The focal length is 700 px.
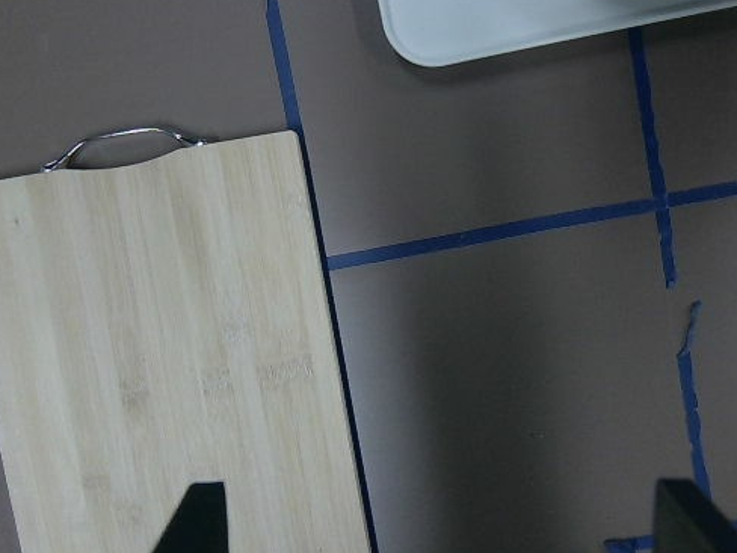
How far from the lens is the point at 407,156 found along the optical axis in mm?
480

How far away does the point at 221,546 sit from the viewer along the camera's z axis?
5.68 inches

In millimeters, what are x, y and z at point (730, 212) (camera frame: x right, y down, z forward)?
(247, -44, 473)

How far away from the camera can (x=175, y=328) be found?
0.486 metres

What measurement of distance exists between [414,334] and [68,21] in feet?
1.052

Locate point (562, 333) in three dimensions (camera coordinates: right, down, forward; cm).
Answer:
(13.5, 3.9, 48.8)

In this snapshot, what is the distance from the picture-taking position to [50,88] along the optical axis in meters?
0.480

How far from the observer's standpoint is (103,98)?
1.575ft

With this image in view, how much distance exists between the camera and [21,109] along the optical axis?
48.2cm

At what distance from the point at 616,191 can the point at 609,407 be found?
0.151 meters

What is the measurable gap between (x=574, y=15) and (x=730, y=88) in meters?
0.117

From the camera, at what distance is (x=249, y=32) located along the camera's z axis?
47.4cm

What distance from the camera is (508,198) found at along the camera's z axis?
0.479m

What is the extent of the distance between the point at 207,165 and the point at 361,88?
117mm

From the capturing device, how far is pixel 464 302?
489mm

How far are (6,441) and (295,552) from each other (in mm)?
215

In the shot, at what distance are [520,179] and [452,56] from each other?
0.095 metres

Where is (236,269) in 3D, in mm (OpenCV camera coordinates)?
(-90, -5, 481)
